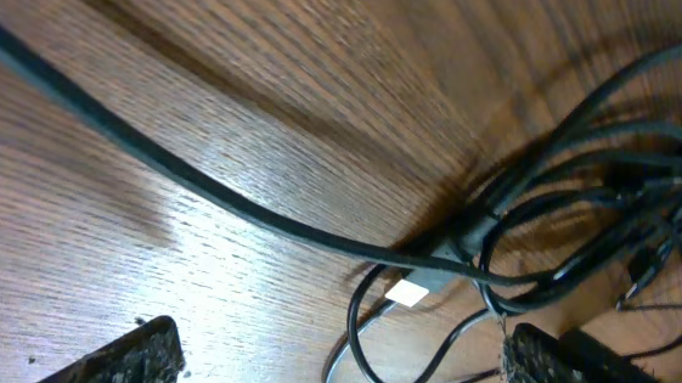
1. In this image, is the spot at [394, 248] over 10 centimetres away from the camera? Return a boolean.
true
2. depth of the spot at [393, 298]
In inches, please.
about 6.0 inches
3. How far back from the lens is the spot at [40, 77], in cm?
about 6.7 centimetres
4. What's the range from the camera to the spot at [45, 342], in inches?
about 4.4 inches
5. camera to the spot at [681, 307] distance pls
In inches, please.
about 12.1 inches
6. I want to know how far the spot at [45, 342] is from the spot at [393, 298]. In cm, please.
about 11.1 centimetres
